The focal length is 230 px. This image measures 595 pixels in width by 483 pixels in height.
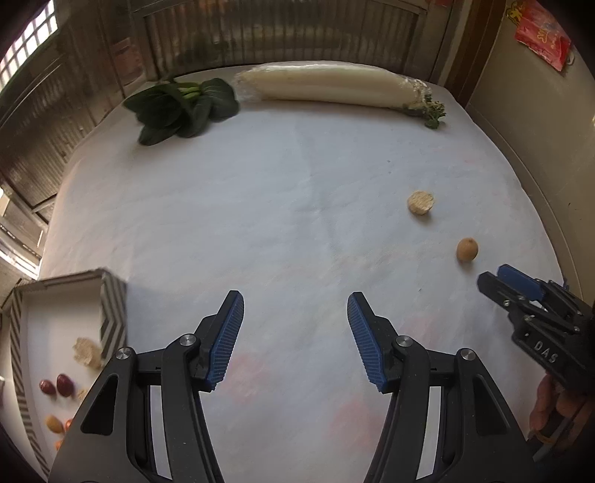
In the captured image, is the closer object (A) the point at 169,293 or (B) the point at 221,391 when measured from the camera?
(B) the point at 221,391

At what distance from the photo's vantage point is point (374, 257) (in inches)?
7.64

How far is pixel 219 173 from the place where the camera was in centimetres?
23.4

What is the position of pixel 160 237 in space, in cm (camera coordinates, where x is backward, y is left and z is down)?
(-19.6, 13.0, -0.5)

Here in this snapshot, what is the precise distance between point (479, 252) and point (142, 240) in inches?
14.31

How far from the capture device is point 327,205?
217mm

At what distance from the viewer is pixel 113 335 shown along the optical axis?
0.132m

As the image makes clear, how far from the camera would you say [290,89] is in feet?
0.916

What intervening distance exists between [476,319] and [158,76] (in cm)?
68.5

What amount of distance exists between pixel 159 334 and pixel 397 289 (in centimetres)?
20.5

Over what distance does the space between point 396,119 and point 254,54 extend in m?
0.336

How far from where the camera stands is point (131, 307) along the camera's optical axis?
163 mm

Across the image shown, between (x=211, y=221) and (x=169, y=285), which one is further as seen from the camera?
(x=211, y=221)

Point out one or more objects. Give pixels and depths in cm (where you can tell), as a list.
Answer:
- brown fruit (467,250): 18.1 cm
- striped-walled tray (112,308): 14.0 cm
- beige chunk (87,353)

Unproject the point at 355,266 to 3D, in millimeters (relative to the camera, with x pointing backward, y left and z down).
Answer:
(-190, -51, 21)

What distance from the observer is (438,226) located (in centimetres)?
21.2

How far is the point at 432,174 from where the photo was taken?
0.814ft

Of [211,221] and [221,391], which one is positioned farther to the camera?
[211,221]
